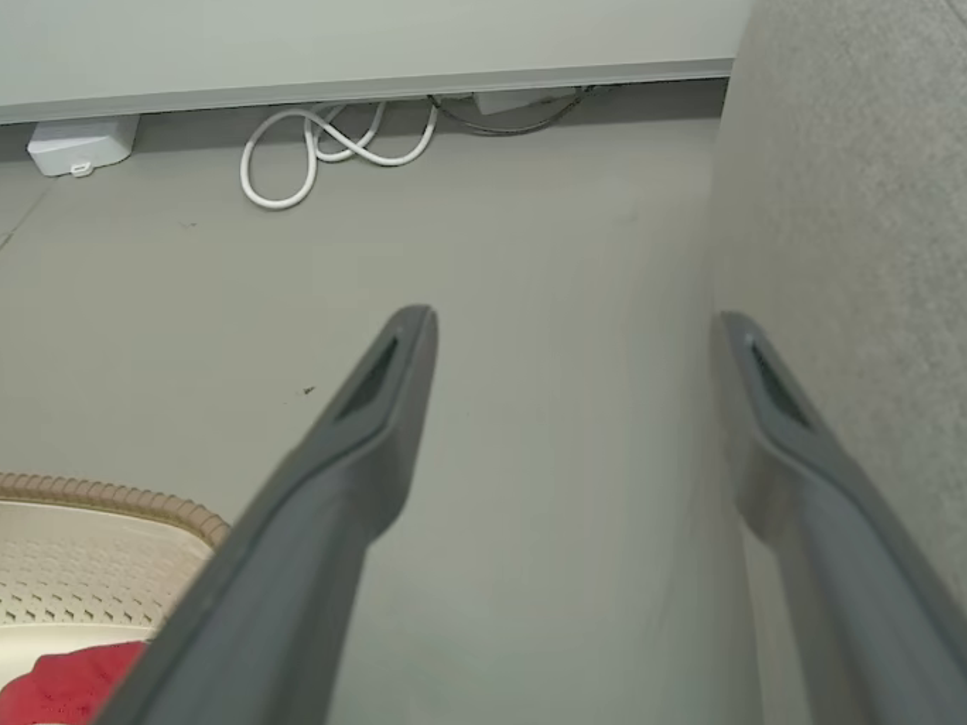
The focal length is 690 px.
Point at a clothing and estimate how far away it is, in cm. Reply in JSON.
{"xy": [45, 722], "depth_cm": 27.5}
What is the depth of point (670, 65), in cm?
64.9
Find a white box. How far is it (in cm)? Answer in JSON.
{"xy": [82, 144], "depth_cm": 69.7}
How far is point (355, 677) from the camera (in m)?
0.39
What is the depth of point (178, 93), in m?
0.66
